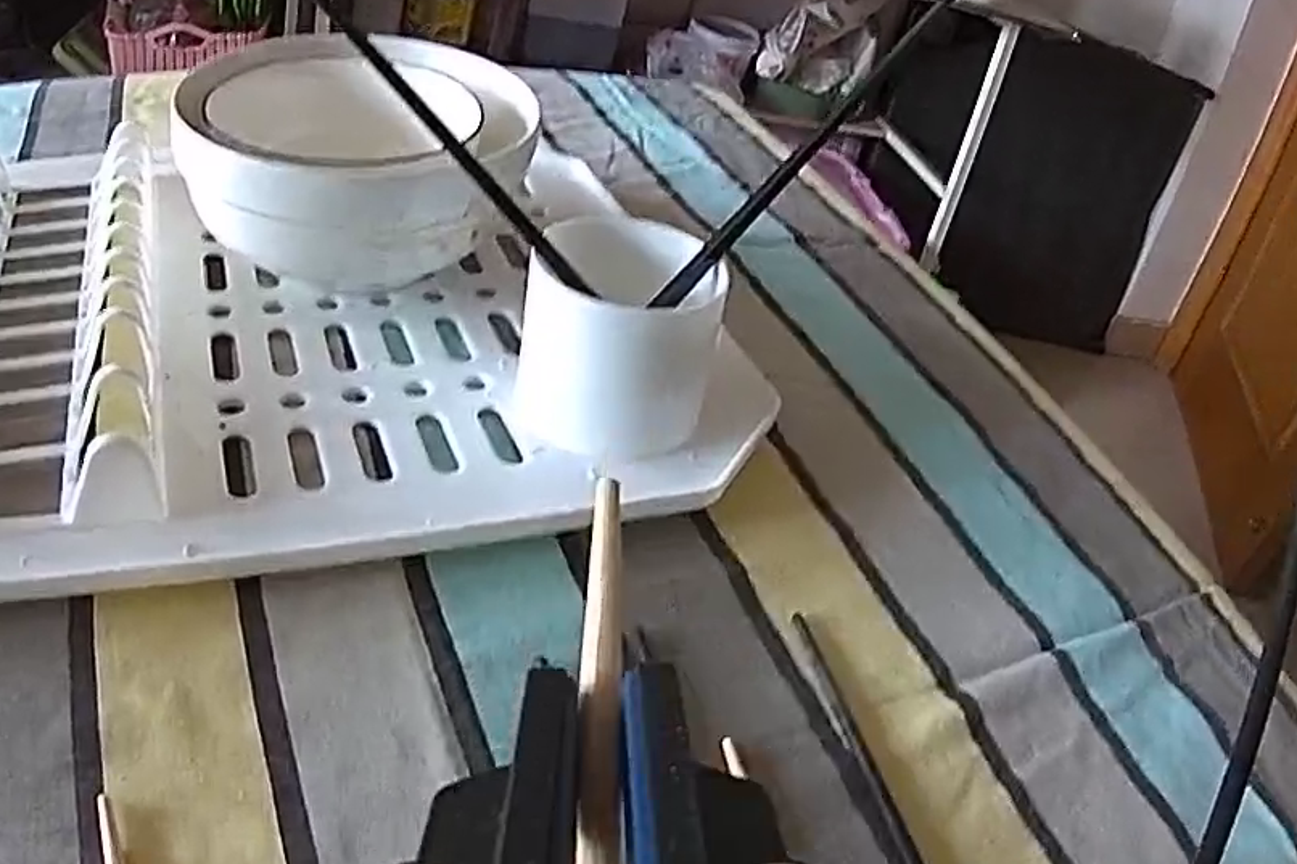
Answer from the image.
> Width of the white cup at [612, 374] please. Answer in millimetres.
The white cup at [612, 374]: about 66 mm.
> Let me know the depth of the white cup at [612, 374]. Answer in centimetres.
Roughly 32.0 cm from the viewpoint.
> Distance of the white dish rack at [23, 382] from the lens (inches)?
That's 12.7 in.
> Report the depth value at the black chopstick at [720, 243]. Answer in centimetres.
The black chopstick at [720, 243] sits about 33.7 cm away.
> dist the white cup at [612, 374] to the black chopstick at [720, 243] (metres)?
~0.062 m
